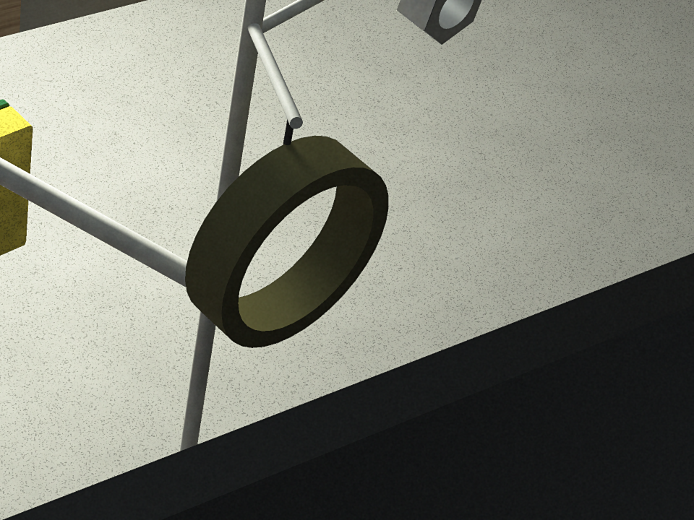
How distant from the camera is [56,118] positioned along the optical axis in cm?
147.3

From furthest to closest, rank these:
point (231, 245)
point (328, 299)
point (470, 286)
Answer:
point (470, 286), point (328, 299), point (231, 245)

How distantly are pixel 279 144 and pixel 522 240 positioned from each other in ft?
0.655

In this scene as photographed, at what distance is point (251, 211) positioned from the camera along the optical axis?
0.793 meters

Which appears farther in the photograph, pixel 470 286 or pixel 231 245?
pixel 470 286

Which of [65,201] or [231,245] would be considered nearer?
[231,245]

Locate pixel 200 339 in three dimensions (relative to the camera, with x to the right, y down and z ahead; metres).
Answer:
(-0.075, 0.041, 1.004)

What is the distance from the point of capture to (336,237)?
2.850 ft

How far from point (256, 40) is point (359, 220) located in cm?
9.1

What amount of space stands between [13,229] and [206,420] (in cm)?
26.6

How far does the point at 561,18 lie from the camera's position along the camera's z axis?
1671 mm

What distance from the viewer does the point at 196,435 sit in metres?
1.054

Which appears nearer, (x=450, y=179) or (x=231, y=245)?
(x=231, y=245)

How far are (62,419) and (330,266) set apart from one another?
437mm

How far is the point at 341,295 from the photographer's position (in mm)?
871

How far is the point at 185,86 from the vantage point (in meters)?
1.524

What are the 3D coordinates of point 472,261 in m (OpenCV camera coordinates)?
(0.091, 0.001, 1.427)

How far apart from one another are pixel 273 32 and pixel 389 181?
0.635ft

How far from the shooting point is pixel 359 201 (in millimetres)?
850

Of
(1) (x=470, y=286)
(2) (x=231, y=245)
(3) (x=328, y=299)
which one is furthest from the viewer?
(1) (x=470, y=286)

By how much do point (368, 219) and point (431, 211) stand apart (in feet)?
2.004

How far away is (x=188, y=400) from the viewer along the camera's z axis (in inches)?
40.83

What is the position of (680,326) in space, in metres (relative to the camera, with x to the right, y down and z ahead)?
(0.113, 0.023, 0.665)
